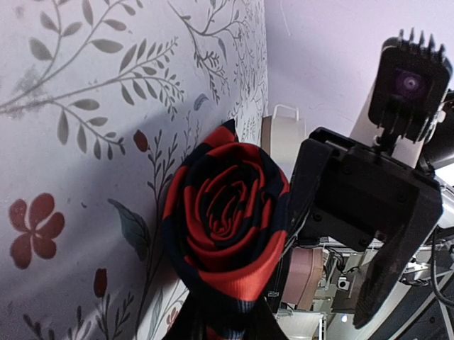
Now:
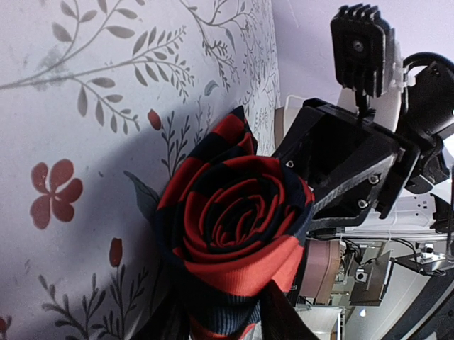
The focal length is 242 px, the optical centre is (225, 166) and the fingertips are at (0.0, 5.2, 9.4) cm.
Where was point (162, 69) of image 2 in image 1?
[151, 85]
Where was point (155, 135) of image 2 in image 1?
[141, 158]
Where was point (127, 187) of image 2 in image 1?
[111, 215]
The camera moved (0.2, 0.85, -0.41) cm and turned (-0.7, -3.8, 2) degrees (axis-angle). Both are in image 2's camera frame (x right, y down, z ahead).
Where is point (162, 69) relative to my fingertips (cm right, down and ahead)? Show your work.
Match in image 1: (151, 85)
Lens distortion: too large to triangulate
Depth ≈ 9.0 cm
Right of the camera ≈ -2.5 cm
Down from the camera ≈ -3.9 cm
From the fingertips = (right, down, depth) - fingertips = (-2.5, -3.9, 9.0) - (0.0, 5.2, 9.4) = (-2.5, -9.1, -0.4) cm
Between the fingers? no
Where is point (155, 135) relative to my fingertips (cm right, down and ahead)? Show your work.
Match in image 1: (141, 158)
Lens distortion: small
With the camera's turn undone = (141, 158) rotated by (0.7, 3.8, -2) degrees = (158, 158)
Disparity in y = 158 - 135 = 23 px
Pixels from centre = 158 - 166 = -8 px
Depth = (focal length * move down - pixels from centre * move ahead) / disparity = (242 * 0.85 - (-8) * (-0.41)) / 23 = (205.7 - 3.28) / 23 = 202.42 / 23 = 8.8 cm
Right of the camera = (x - centre x) * depth / focal length = (155 - 225) * 8.8 / 242 = -2.5 cm
Down from the camera = (y - centre y) * depth / focal length = (135 - 166) * 8.8 / 242 = -1.1 cm
From the fingertips = (right, down, depth) - fingertips = (-2.5, -1.1, 8.8) - (0.0, 5.2, 9.4) = (-2.5, -6.3, -0.6) cm
Between the fingers? no
